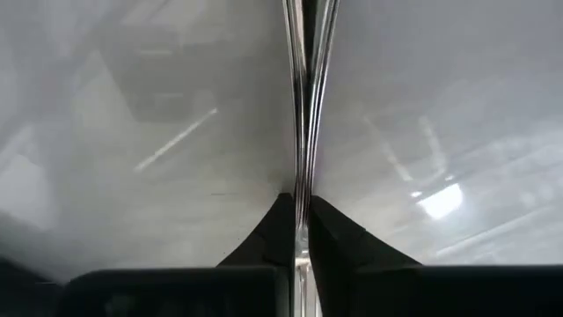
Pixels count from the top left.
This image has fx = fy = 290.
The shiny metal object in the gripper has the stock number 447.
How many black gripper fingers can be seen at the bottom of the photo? Two
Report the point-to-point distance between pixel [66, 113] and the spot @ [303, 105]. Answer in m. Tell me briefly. Roughly 0.067 metres in a straight line.
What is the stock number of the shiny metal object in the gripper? 447
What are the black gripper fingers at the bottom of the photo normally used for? They are used for grasping and holding objects.
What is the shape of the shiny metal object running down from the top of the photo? It is long, thin and mostly straight.
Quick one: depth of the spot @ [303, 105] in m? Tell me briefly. It's about 0.085 metres away.
